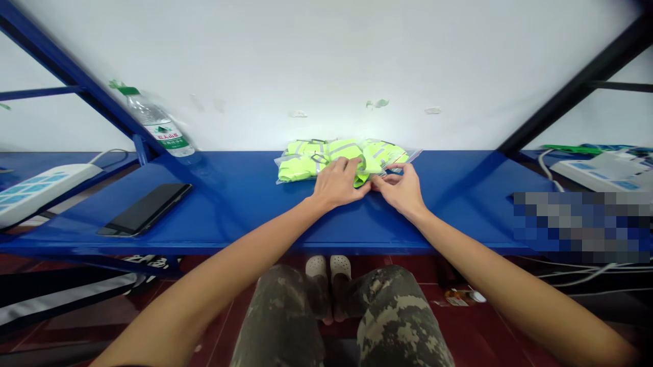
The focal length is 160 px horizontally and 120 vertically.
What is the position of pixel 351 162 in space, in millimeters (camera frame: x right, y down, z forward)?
(47, -53, 296)

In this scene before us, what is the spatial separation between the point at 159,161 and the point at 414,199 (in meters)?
0.771

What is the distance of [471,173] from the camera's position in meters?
0.587

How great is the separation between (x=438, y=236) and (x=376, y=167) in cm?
18.6

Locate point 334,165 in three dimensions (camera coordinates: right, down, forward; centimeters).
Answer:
(1.7, -4.7, 30.7)

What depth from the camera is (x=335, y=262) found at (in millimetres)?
866

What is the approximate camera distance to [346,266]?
853mm

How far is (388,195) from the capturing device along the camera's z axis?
27.8cm

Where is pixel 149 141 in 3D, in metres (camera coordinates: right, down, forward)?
(-0.541, -0.173, 0.490)

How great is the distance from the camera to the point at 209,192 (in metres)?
0.649

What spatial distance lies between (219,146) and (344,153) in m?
0.436

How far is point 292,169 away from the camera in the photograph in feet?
1.211

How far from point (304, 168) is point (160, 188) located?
0.354 m

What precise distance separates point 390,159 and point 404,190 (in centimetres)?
16.4

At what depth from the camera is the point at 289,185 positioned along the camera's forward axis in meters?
0.411

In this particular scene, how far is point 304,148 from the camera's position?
46.9 centimetres

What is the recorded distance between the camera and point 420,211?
252 millimetres

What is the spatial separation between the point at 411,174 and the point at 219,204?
70.9 centimetres
